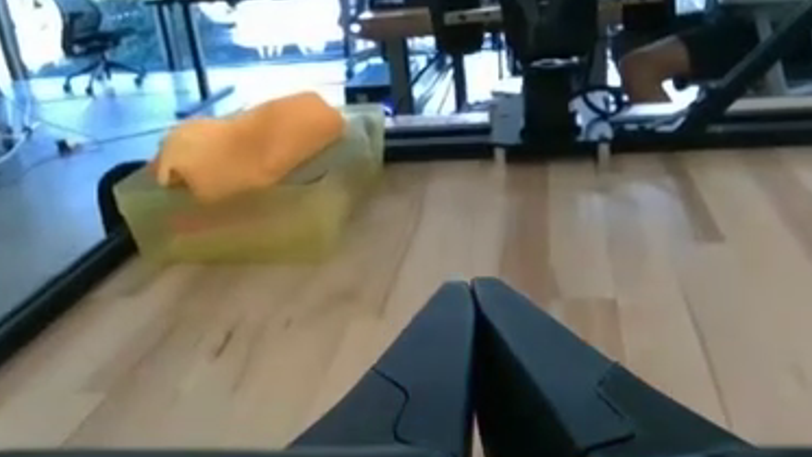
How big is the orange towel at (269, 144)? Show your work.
Real span ≈ 15.6 cm
Endpoints: (155, 172), (343, 127)
Span in pixels = √((343 − 155)² + (172 − 127)²) = 193 px
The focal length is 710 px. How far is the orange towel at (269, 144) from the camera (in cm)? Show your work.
Depth = focal length × real span ÷ span in pixels = 710 × 15.6 ÷ 193 = 57.4 cm
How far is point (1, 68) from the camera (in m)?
4.486
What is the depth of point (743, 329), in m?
0.418
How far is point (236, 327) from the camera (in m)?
0.487
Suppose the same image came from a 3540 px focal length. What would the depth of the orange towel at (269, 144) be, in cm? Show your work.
Depth = focal length × real span ÷ span in pixels = 3540 × 15.6 ÷ 193 = 286.1 cm
